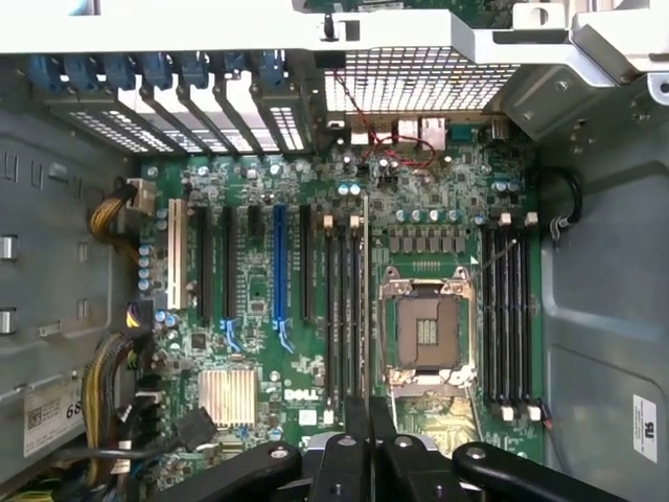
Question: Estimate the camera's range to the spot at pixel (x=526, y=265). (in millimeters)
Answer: 323 millimetres, roughly.

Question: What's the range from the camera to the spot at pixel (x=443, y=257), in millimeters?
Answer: I'd estimate 329 millimetres.

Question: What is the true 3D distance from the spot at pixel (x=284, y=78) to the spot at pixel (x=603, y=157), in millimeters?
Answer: I get 195 millimetres.

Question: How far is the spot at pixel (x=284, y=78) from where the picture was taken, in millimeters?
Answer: Maybe 222 millimetres.

